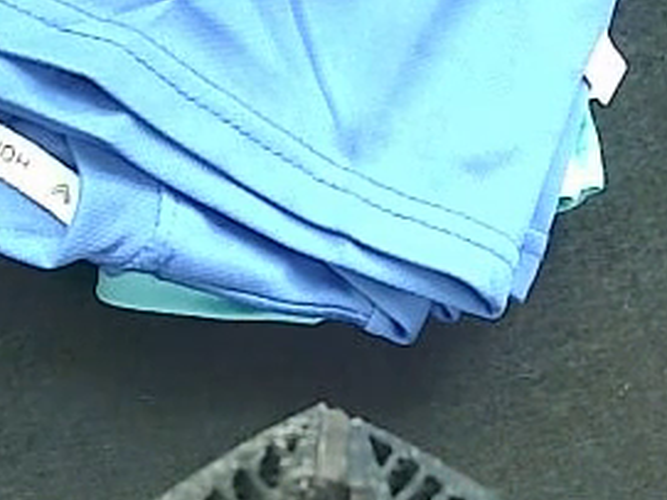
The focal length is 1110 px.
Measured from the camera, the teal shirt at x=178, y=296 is 28.8 centimetres away.
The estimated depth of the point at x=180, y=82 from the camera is 26.3 centimetres.
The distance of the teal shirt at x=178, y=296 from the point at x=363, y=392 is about 6.5 centimetres.
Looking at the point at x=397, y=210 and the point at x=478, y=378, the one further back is the point at x=478, y=378.
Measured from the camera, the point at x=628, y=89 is 35.0 centimetres away.
